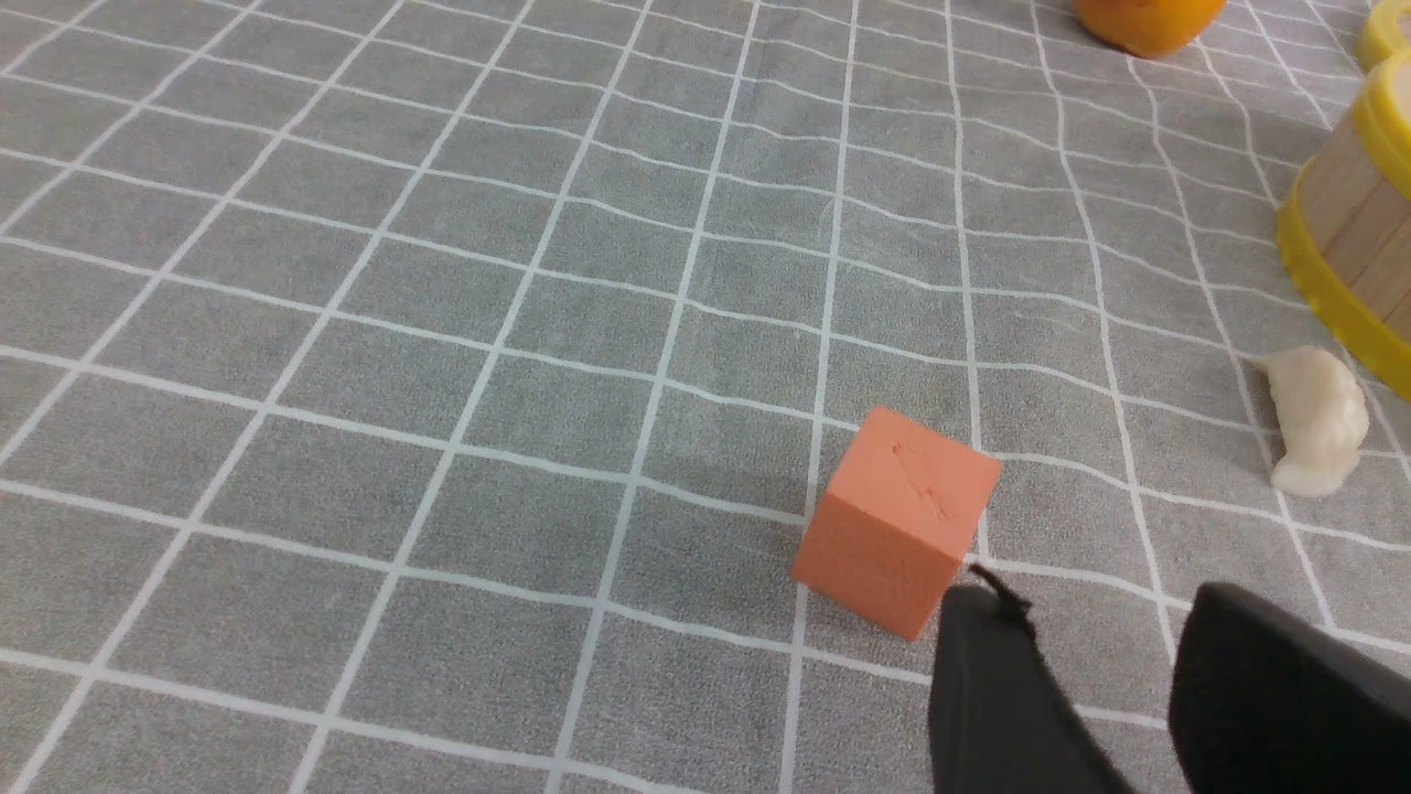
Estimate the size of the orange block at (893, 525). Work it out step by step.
Actual size ≈ 4.8 cm
Edge pixels: (850, 608), (942, 435)
Apparent size = √((942 - 850)² + (608 - 435)²) = 196 px
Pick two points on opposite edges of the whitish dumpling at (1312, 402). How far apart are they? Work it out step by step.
Actual size ≈ 4.9 cm
Edge pixels: (1304, 347), (1327, 494)
Apparent size = √((1327 - 1304)² + (494 - 347)²) = 149 px
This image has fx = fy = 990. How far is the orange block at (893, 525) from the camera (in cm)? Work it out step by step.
Depth = focal length · actual size / apparent size = 990 · 4.8 / 196 = 24.2 cm
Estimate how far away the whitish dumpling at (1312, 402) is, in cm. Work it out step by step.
Depth = focal length · actual size / apparent size = 990 · 4.9 / 149 = 32.6 cm
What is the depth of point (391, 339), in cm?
28.3
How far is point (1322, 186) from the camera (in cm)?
39.2
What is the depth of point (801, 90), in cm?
43.2
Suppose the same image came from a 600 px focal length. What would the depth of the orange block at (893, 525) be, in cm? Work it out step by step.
Depth = focal length · actual size / apparent size = 600 · 4.8 / 196 = 14.7 cm
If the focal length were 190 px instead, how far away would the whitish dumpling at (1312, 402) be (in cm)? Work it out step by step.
Depth = focal length · actual size / apparent size = 190 · 4.9 / 149 = 6.2 cm
